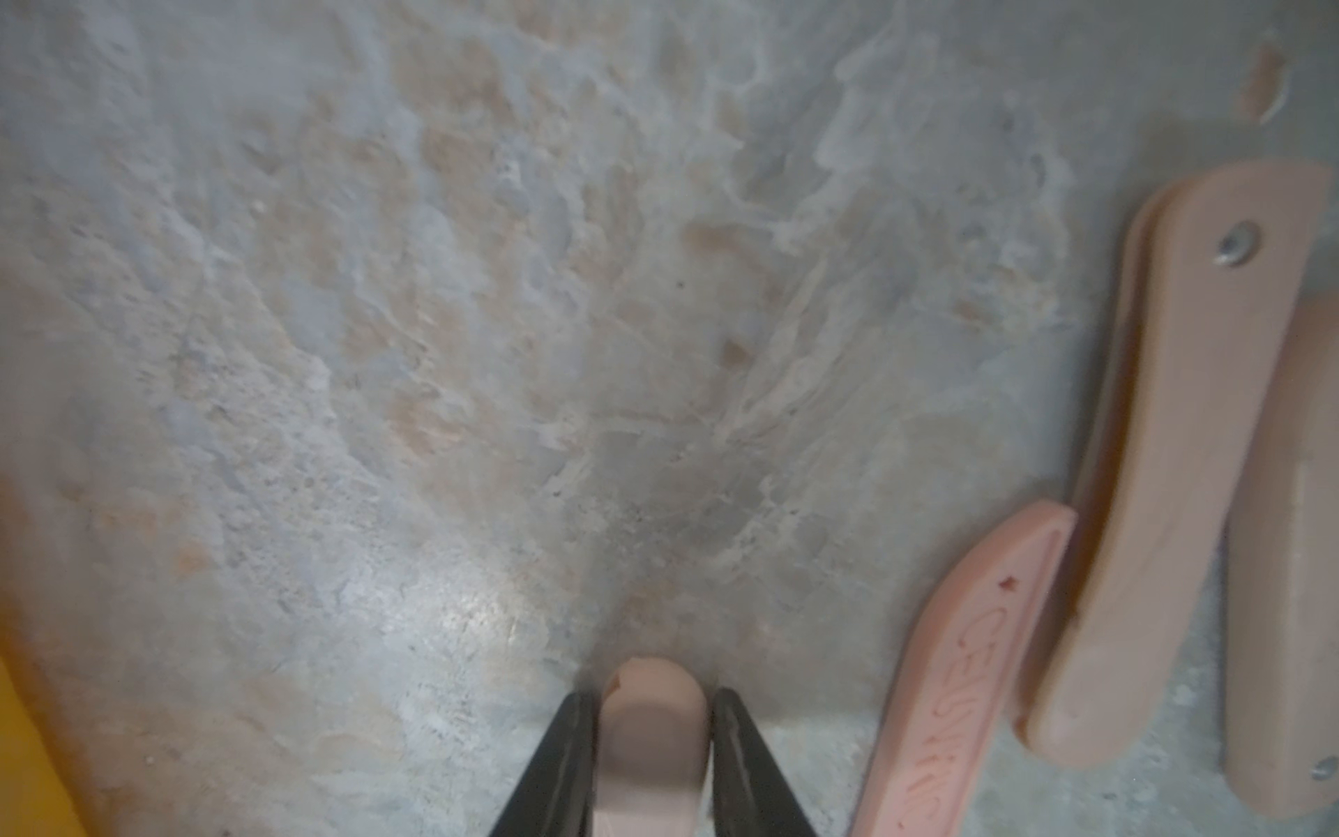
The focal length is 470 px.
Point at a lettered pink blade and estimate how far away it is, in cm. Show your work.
Pixel: (957, 688)
Opposite edges: (905, 651), (1006, 689)
Apparent size = √((1006 - 905)² + (689 - 651)²) = 108 px
Real size ≈ 2.3 cm
Depth = focal length · real size / apparent size = 470 · 2.3 / 108 = 10.0 cm
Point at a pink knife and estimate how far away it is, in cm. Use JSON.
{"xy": [650, 755], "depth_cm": 8.7}
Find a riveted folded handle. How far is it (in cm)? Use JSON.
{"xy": [1187, 448], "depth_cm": 7.6}
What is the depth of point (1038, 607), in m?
0.09
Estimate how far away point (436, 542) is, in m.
0.09
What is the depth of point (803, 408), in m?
0.08
